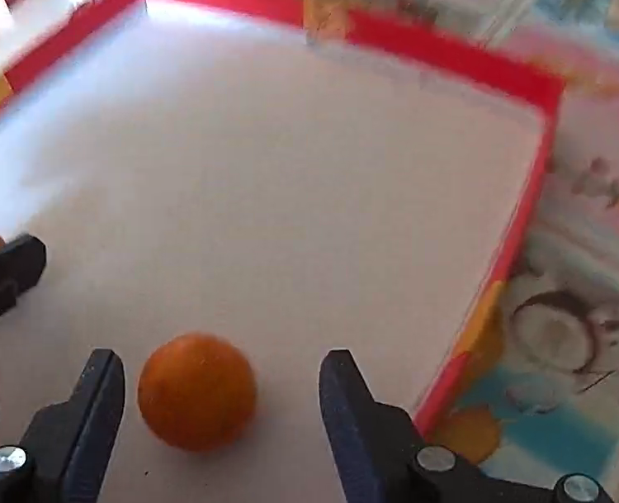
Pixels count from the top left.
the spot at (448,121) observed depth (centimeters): 21
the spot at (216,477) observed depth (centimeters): 13
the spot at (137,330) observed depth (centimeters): 16
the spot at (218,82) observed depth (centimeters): 23
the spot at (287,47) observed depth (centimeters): 25
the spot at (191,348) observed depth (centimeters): 13
